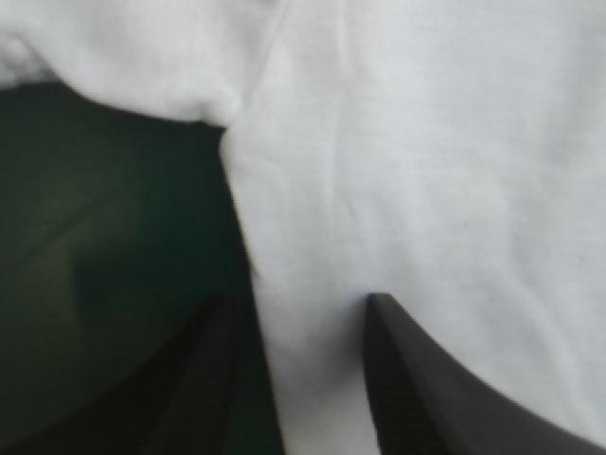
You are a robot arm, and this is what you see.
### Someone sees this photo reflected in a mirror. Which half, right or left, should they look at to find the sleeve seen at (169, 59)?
Right.

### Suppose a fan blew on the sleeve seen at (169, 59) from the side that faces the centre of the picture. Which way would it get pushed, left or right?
Left.

